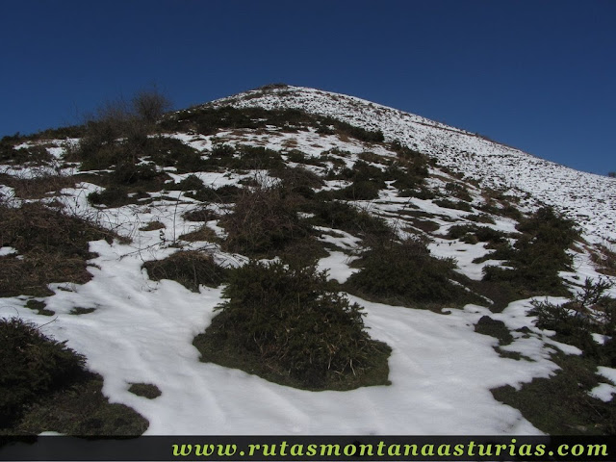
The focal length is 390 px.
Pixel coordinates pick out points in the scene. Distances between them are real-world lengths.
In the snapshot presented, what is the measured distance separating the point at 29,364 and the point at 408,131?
2730 cm

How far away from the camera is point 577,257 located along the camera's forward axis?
26.2 ft

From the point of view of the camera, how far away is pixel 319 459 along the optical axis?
102 inches

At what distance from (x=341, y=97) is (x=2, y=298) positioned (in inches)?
1388

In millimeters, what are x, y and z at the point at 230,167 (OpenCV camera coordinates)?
(-2256, -1835, 11469)

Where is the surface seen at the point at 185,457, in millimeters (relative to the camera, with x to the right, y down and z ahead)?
(-805, 1487, 2584)

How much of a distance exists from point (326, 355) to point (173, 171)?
8.97 metres

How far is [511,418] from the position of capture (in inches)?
120

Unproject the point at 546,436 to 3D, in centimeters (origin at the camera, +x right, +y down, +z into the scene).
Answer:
(173, 149, 287)

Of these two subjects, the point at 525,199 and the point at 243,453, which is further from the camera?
the point at 525,199

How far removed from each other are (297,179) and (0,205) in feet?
19.6

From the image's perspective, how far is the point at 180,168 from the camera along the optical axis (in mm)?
11281

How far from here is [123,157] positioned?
1162 cm

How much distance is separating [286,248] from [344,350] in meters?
3.01

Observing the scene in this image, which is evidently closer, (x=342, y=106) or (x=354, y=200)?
(x=354, y=200)

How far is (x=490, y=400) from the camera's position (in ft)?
10.7

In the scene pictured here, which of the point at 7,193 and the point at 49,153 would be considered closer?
the point at 7,193

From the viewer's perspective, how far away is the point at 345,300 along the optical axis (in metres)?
4.06

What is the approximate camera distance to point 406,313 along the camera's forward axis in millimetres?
4926

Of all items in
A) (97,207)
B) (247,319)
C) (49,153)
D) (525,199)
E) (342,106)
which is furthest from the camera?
(342,106)

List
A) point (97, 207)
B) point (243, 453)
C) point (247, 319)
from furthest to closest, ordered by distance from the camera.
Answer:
1. point (97, 207)
2. point (247, 319)
3. point (243, 453)

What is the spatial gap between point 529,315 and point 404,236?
2998mm

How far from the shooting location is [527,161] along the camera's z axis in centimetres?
2419
